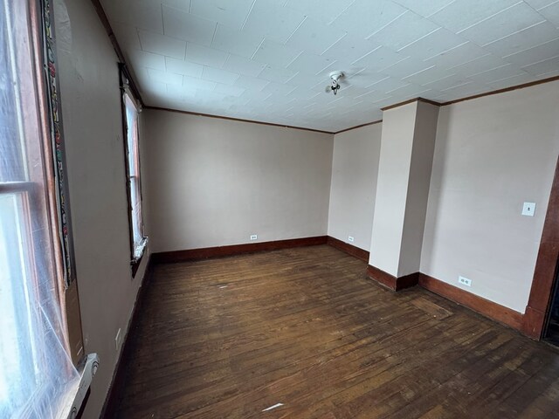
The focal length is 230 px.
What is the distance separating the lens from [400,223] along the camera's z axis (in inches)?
113

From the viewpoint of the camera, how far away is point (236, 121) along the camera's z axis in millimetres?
3771

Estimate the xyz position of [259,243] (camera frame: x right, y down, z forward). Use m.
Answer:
(-0.37, 0.64, 4.26)

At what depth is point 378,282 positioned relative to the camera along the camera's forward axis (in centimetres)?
317

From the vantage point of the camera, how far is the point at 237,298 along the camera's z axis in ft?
8.79

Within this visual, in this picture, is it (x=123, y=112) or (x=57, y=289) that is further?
(x=123, y=112)

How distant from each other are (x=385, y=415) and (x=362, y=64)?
2.51 metres

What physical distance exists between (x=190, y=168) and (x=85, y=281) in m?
2.74

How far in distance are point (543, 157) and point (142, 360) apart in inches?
151

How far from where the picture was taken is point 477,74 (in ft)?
6.59

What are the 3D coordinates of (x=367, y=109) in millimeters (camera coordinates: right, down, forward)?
(1178, -1342, 3074)

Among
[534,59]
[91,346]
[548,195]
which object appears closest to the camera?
[91,346]

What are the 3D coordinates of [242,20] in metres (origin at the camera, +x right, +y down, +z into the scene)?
(-0.23, -1.18, 1.42)

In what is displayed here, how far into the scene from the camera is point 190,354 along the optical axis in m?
1.83

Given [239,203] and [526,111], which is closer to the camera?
[526,111]

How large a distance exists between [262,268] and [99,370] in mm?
2426

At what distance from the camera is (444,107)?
2.78m

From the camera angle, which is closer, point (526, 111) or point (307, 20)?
point (307, 20)

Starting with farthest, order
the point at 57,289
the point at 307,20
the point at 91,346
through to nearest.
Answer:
the point at 307,20, the point at 91,346, the point at 57,289

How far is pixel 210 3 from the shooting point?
1.30m

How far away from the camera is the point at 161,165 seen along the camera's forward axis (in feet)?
11.2

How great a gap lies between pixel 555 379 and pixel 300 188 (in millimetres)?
3657

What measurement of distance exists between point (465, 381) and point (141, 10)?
329cm
